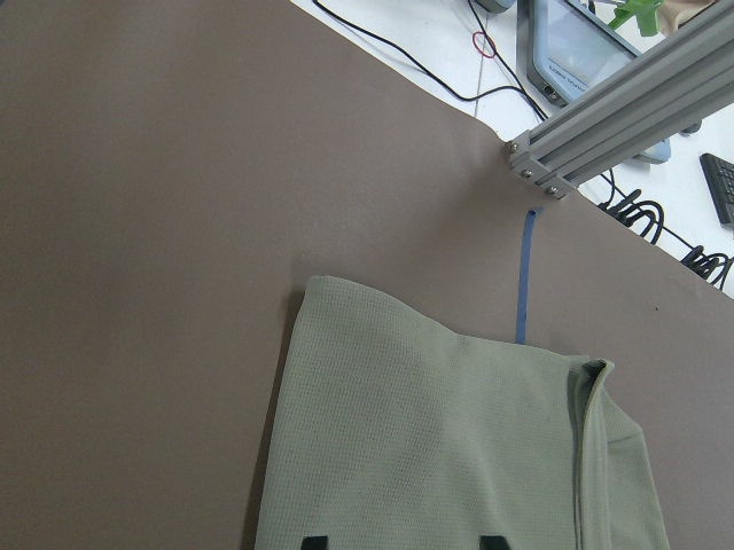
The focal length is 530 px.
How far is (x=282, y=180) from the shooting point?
34.6cm

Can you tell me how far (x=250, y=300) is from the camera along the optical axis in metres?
0.31

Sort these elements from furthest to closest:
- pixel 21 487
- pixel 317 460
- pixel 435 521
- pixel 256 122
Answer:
pixel 256 122 > pixel 435 521 > pixel 317 460 > pixel 21 487

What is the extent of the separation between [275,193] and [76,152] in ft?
0.37

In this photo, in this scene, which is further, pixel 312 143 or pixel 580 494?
pixel 580 494

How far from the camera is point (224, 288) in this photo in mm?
301

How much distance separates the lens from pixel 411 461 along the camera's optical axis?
32.9cm

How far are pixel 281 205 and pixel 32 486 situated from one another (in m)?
0.20

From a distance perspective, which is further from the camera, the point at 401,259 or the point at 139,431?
the point at 401,259

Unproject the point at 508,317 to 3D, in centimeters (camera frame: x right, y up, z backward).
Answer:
(11.1, -3.1, -41.9)

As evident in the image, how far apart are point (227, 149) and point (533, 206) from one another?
0.28 metres

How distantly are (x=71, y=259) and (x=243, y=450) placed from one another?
12.9 centimetres

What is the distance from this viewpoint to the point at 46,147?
0.27 meters

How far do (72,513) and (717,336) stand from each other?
632 mm

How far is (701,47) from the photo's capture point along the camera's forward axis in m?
0.34

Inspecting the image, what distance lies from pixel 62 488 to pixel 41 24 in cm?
24.5

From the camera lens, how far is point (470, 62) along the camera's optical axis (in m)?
0.69

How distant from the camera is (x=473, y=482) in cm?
34.8

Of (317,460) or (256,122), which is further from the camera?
(256,122)

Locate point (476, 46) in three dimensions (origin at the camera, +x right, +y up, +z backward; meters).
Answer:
(0.145, 0.309, -0.709)

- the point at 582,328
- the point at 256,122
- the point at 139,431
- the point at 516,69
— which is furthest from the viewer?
the point at 516,69

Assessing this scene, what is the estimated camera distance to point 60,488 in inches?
9.08

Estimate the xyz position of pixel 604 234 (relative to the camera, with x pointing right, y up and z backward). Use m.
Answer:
(0.237, 0.044, -0.533)
